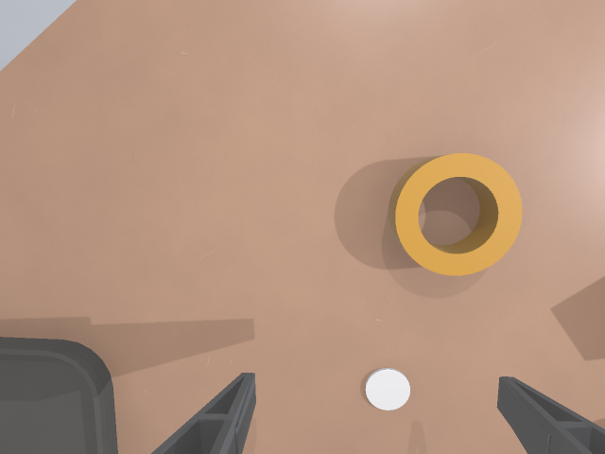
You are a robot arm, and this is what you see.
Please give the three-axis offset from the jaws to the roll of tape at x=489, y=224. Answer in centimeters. 5cm to the right, then 4cm up, then 6cm forward
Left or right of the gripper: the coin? right
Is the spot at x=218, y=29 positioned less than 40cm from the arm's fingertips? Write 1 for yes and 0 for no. 1
